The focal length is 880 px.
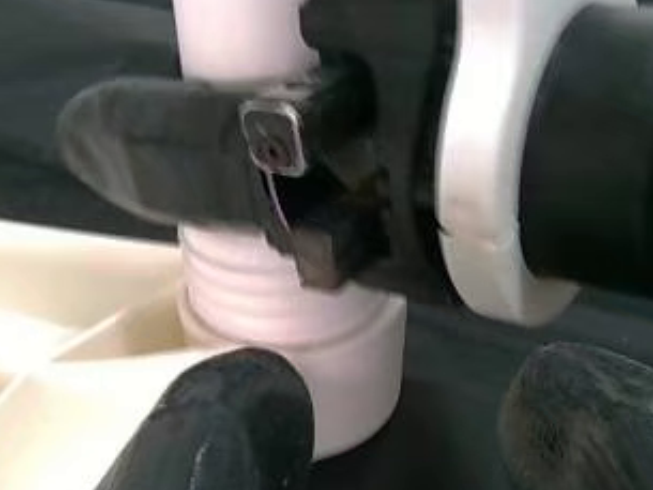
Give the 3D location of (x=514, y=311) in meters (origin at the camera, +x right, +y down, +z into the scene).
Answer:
(0.029, 0.011, 0.136)

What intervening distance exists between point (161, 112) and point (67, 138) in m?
0.033

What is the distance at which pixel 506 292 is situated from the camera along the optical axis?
0.133m

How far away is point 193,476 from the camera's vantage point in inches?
2.63

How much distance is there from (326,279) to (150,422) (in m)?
0.065

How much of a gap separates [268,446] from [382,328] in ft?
0.409

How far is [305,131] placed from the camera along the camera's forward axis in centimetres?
12.9

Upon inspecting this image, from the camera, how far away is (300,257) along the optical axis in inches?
5.64

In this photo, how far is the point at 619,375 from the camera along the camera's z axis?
0.078m

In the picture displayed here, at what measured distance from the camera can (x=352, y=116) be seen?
13.7 centimetres

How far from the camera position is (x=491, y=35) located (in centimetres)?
12.0

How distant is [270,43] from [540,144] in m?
0.052

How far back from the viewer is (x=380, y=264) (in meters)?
0.147

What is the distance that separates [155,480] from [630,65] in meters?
0.085

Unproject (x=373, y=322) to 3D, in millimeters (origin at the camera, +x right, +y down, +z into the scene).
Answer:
(11, 18, 201)

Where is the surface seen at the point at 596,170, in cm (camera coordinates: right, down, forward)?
(3.6, -1.0, 11.8)

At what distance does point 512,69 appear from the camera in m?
0.120

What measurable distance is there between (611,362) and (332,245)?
0.060m
